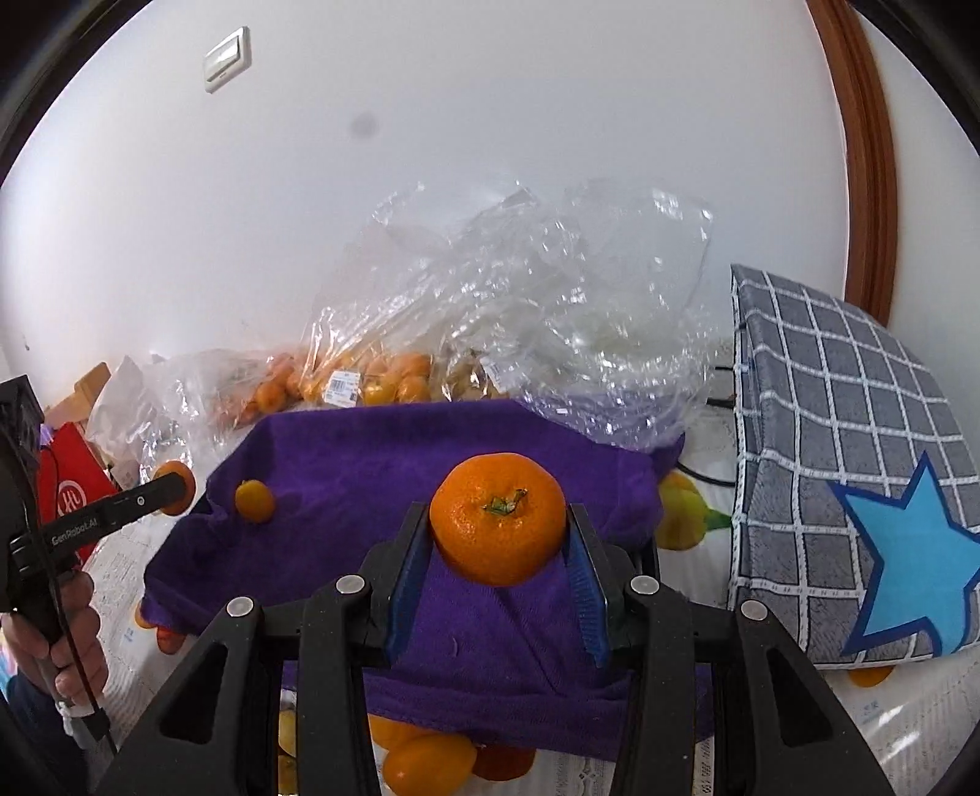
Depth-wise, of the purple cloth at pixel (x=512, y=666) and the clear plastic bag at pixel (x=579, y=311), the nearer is the purple cloth.
